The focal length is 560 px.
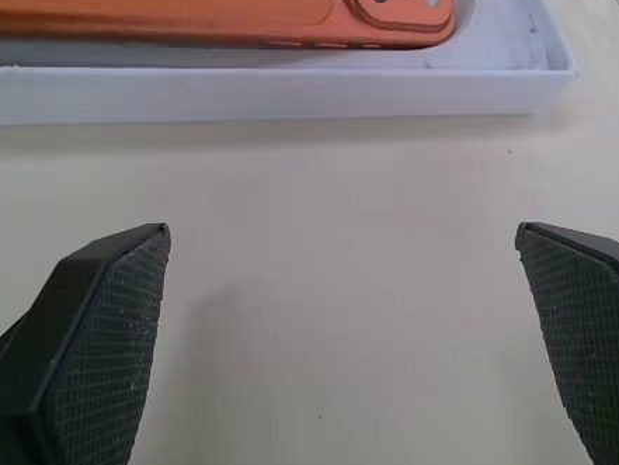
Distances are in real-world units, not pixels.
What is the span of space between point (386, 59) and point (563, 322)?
0.340 ft

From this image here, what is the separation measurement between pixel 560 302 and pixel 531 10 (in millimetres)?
142

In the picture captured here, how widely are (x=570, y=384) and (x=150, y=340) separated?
0.215 feet

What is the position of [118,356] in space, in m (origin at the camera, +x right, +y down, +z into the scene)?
(-0.025, 0.016, 0.074)

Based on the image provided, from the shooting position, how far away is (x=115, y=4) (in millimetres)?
120

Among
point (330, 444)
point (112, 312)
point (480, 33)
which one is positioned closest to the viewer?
point (112, 312)

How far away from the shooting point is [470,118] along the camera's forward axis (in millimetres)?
189

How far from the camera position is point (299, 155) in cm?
15.8

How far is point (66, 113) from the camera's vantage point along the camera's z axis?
136 millimetres

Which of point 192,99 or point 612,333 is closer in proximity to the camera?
point 612,333

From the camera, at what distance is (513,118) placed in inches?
7.71

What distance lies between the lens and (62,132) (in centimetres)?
13.8

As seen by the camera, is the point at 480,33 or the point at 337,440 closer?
the point at 337,440

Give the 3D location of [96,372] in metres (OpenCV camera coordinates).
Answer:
(-0.026, 0.017, 0.067)

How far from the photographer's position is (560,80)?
0.178 meters

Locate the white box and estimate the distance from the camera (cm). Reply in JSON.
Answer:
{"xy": [233, 93], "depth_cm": 14.5}

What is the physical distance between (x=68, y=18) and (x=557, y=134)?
0.165 meters

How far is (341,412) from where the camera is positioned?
12.2cm
